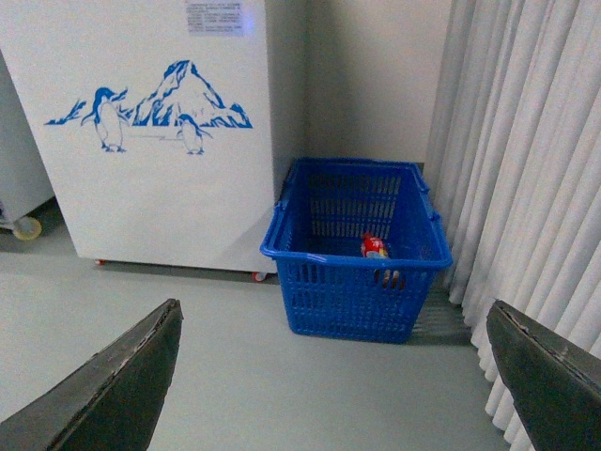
From the camera, how far is the surface at (451, 23)? Tell me briefly.
Roughly 88.7 cm from the viewpoint.
Tell me which of the surface at (165, 332) and the blue basket sits nearer to the lens. Tell me briefly. (Use "None" if it's out of view.)
The surface at (165, 332), by the look of it.
For this image, is the surface at (547, 14) less than 30 cm away from the camera?
no
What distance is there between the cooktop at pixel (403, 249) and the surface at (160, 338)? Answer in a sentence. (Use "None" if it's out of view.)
None
